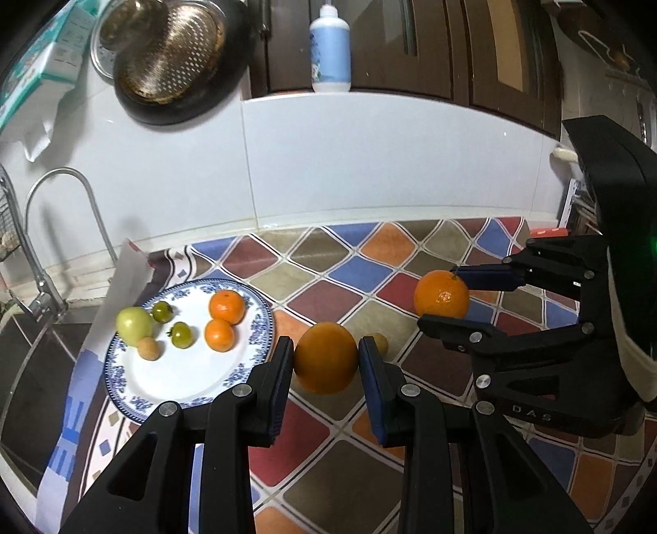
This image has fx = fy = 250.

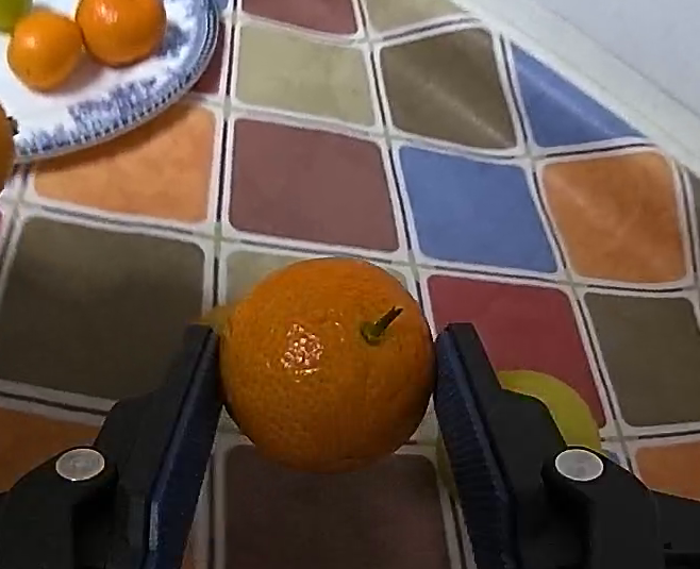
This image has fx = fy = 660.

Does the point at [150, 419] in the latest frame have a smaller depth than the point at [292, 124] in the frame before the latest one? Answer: Yes.
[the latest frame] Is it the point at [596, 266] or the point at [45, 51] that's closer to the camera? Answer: The point at [45, 51].
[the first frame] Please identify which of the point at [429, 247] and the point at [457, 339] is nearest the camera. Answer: The point at [457, 339].
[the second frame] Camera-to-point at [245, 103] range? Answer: 29.0 centimetres.
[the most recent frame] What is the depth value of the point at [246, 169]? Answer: 26.5 centimetres.
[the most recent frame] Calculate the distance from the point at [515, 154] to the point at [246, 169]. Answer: 14.0 centimetres.
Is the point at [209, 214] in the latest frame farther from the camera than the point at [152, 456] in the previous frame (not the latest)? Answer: Yes.
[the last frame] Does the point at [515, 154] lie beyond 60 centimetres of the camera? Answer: No.
